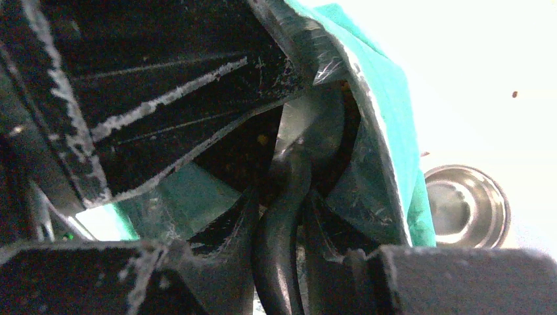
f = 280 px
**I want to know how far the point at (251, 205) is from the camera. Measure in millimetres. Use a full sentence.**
The range from the camera to the point at (251, 205) is 113 mm.

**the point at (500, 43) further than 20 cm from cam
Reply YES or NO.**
YES

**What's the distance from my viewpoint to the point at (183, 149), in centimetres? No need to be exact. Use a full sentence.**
Along the camera's viewing axis, the point at (183, 149) is 8 cm out.

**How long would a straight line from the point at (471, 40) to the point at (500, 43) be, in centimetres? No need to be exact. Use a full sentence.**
In the real scene, the point at (471, 40) and the point at (500, 43) are separated by 4 cm, point to point.

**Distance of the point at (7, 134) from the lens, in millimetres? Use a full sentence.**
The point at (7, 134) lies at roughly 39 mm from the camera.

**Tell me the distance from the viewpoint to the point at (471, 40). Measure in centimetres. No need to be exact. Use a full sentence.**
The range from the camera to the point at (471, 40) is 41 cm.

